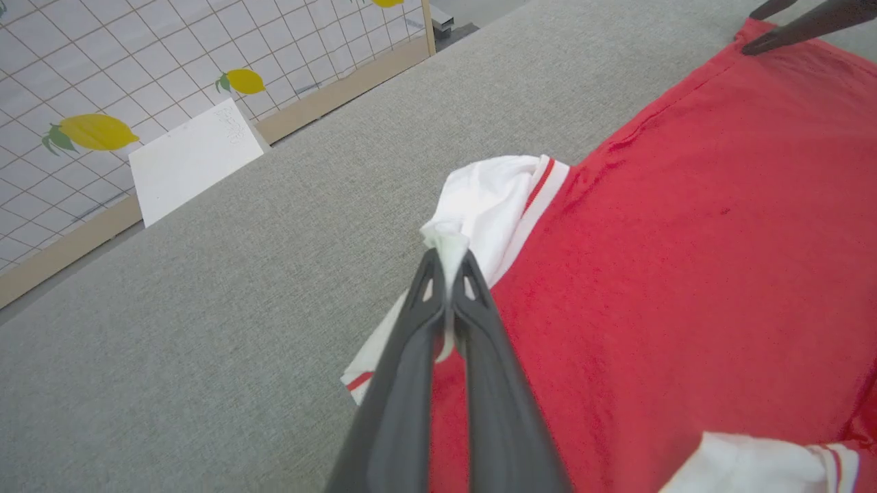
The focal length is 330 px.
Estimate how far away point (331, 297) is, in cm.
18.7
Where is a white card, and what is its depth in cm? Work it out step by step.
Location: (195, 157)
Opposite edges: (136, 192), (247, 121)
Span in pixels = √((247 - 136)² + (192 - 121)²) = 132 px
Physical span ≈ 22.3 cm
Distance from the camera = focal length · physical span / span in pixels = 330 · 22.3 / 132 = 55.8 cm
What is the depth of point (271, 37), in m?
0.616
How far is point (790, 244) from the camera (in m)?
0.171
